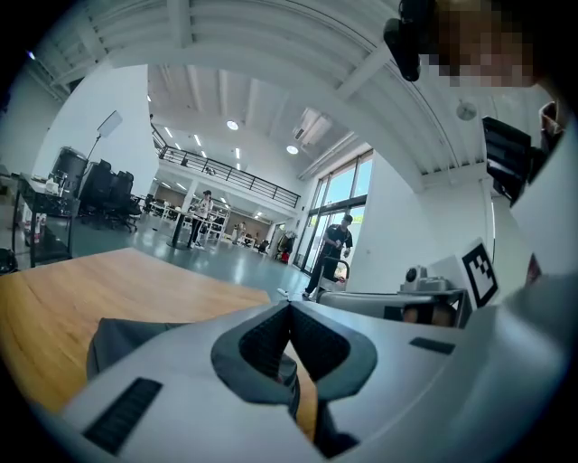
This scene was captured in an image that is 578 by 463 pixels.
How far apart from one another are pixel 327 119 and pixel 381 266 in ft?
15.67

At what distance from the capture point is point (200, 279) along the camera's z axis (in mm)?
745

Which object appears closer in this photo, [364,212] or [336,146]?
[364,212]

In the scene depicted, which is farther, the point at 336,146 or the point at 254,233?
the point at 254,233

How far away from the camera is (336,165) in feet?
16.18

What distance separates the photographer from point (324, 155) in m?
4.96

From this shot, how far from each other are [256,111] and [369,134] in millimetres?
5430

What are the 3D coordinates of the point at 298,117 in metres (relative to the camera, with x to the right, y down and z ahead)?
(0.419, -4.340, 4.170)

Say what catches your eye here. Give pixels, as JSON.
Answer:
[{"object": "hall", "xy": [337, 243]}, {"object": "bag", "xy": [122, 340]}]

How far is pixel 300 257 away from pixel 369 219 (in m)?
3.43

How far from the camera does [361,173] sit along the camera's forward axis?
3872 millimetres

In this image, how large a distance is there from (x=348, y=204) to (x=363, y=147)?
6.633ft

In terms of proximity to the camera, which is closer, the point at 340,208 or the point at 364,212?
the point at 364,212

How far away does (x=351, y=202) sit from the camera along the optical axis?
3.82 metres

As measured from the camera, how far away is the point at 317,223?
532.9 cm

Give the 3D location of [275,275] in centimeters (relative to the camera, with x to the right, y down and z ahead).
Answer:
(-31.7, 109.6, 340.4)

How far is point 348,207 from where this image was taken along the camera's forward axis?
3.93 meters

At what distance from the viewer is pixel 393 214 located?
2.22m
